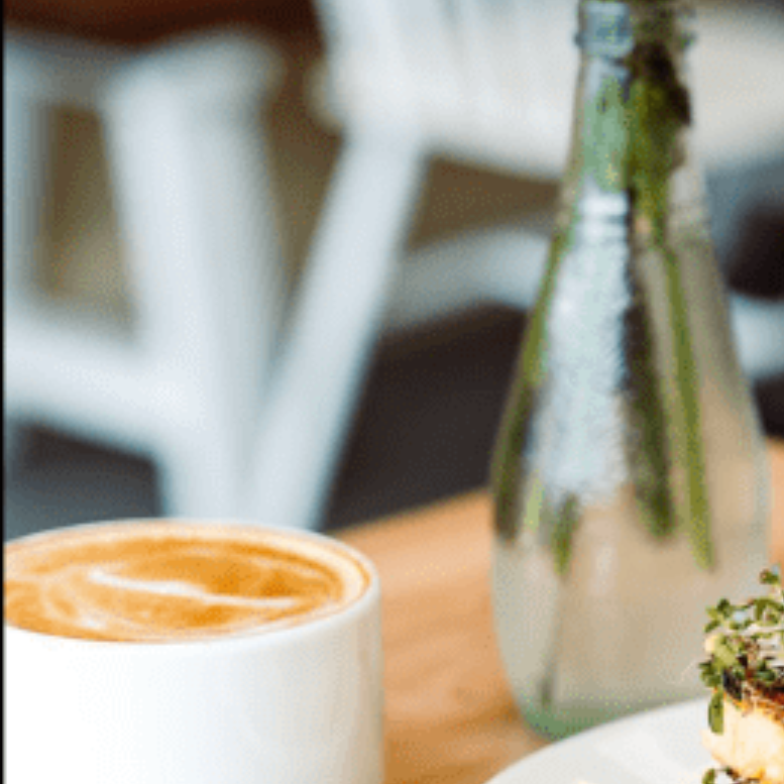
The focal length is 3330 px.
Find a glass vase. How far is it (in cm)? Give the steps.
Pixel: (625, 407)
Endpoints: (600, 721), (643, 1)
Apparent size = √((643 - 600)² + (721 - 1)²) = 721 px
Actual size ≈ 15.9 cm
Depth = focal length · actual size / apparent size = 3330 · 15.9 / 721 = 73.4 cm
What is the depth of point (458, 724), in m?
0.77
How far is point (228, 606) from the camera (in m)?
0.67
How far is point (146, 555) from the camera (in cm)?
69.1
